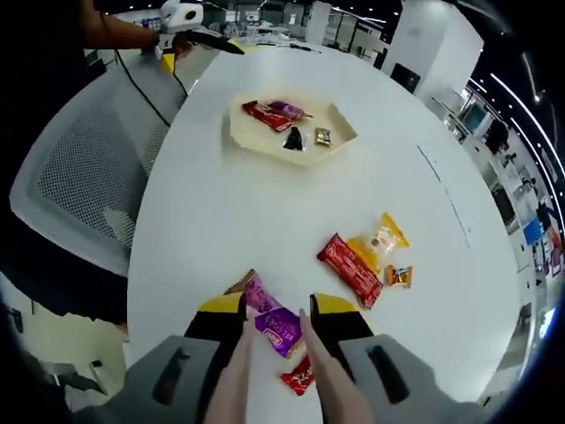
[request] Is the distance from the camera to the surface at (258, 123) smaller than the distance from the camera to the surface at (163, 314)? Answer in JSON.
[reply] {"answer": false}
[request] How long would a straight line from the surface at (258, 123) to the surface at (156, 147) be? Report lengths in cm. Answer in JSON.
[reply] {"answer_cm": 19.2}
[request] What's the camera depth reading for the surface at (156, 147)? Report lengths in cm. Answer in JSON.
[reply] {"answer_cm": 27.1}
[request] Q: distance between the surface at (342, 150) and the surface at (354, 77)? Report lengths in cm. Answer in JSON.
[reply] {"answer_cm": 63.8}
